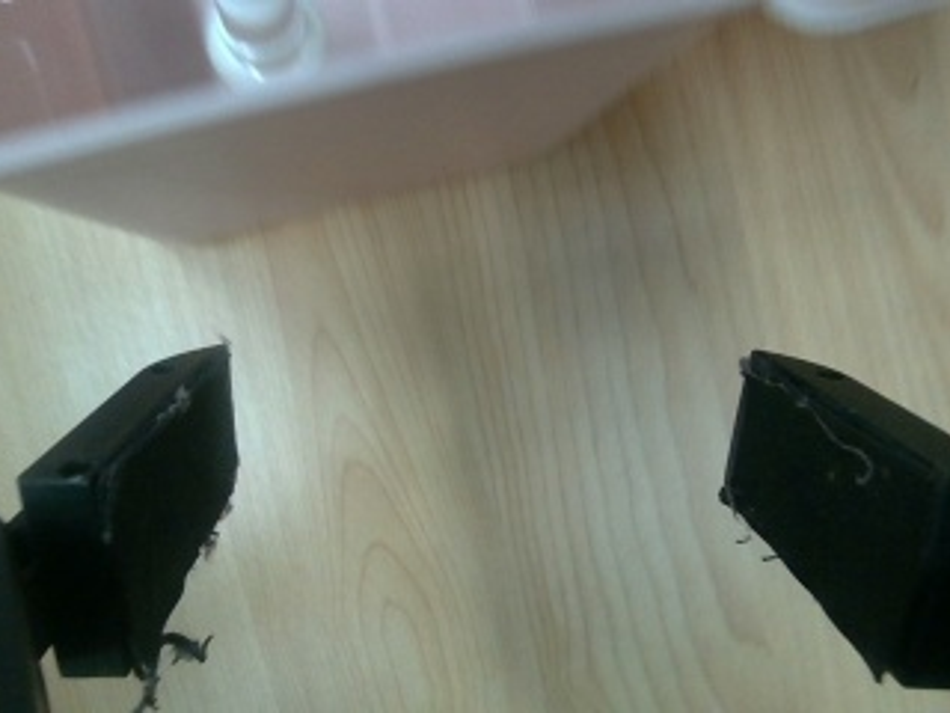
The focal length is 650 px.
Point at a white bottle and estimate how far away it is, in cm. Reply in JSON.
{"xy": [277, 51], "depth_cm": 20.6}
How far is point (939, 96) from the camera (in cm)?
22.9
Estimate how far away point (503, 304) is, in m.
0.22
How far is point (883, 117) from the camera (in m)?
0.23
